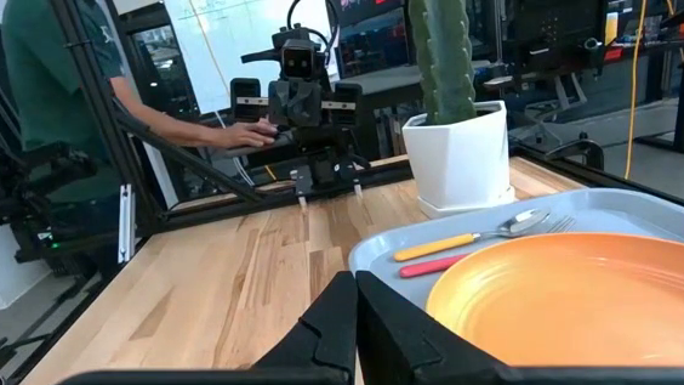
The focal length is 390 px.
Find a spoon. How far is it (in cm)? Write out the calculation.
Pixel: (519, 225)
Endpoints: (400, 262), (548, 215)
Size in the image = sqrt((548 - 400)^2 + (262 - 215)^2) = 155 px
True size: about 19.8 cm
Depth = focal length * true size / size in the image = 390 * 19.8 / 155 = 49.8 cm
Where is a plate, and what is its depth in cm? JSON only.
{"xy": [562, 299], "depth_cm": 35.1}
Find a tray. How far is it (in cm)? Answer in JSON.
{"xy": [608, 210], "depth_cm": 47.7}
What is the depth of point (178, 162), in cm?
76.0
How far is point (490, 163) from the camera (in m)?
0.505
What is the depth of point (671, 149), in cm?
283.7
